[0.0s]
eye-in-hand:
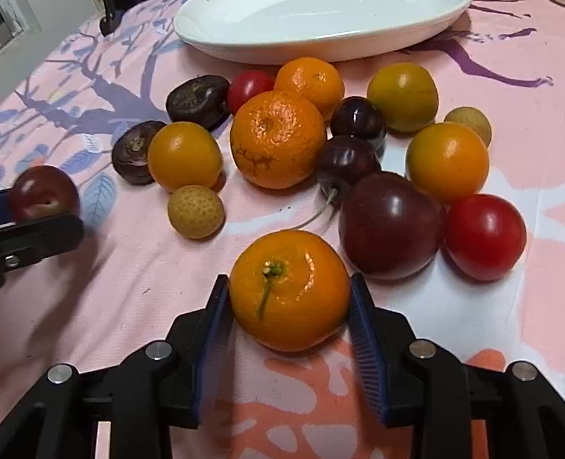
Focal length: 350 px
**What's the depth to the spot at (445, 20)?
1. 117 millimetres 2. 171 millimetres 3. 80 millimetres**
2

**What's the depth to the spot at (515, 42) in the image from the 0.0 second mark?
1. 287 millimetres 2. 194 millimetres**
2

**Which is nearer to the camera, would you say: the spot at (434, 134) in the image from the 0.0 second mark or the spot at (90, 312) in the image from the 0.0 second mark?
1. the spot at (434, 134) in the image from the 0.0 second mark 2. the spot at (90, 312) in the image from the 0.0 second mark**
1

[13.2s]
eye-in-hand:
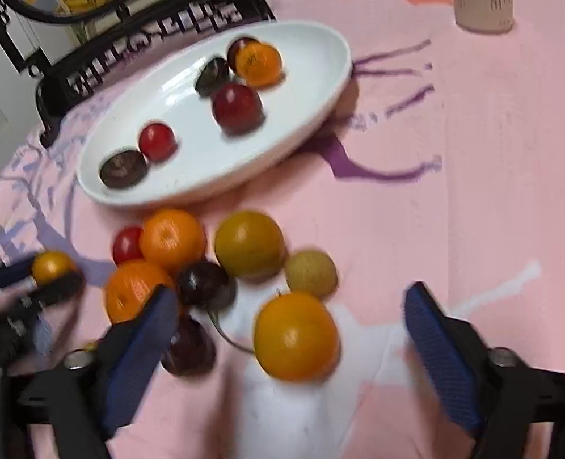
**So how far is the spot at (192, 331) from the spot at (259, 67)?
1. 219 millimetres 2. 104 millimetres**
1

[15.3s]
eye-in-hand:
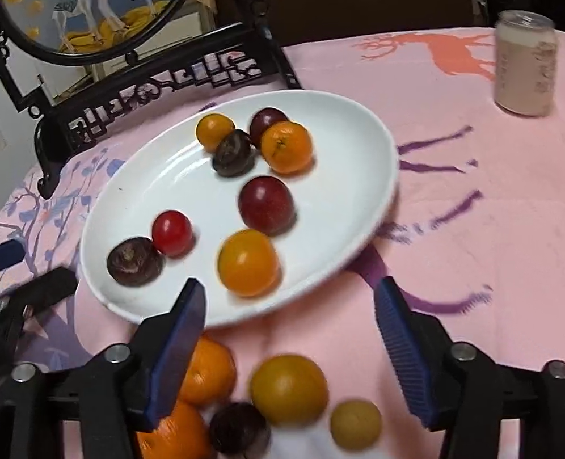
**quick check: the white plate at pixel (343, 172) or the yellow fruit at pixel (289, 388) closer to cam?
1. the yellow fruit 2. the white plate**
1

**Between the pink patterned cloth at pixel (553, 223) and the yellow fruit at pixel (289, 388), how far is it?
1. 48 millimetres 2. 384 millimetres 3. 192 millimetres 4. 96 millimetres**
3

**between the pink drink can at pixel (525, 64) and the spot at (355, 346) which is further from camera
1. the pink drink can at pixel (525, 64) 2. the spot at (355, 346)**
1

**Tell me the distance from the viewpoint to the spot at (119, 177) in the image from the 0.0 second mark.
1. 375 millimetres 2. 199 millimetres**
2

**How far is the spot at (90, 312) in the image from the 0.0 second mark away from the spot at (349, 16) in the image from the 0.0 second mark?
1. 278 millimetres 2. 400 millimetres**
1

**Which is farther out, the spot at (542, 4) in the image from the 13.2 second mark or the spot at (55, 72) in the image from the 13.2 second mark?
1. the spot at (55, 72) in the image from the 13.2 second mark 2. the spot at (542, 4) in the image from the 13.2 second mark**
1

